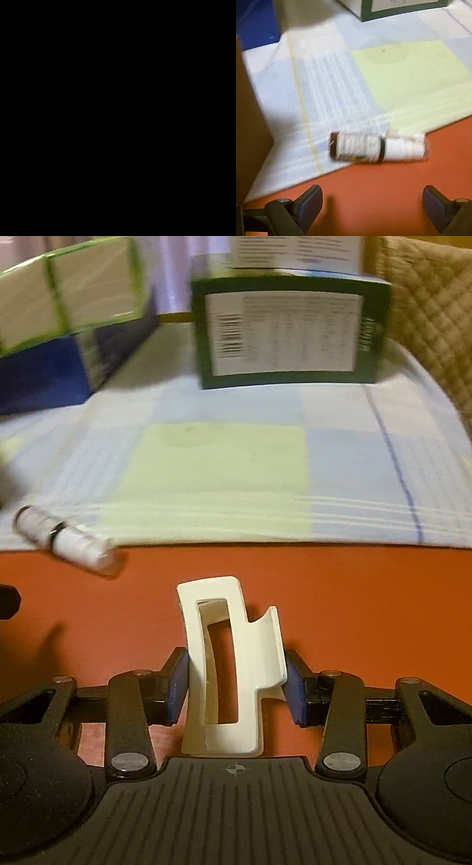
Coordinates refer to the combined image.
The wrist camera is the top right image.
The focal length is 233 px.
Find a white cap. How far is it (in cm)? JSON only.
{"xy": [404, 148], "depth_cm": 20.1}
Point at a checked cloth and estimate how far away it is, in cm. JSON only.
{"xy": [410, 72], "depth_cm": 27.5}
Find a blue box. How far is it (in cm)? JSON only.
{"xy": [239, 19], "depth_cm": 22.7}
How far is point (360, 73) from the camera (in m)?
0.26
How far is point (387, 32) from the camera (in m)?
0.32
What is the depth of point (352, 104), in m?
0.24
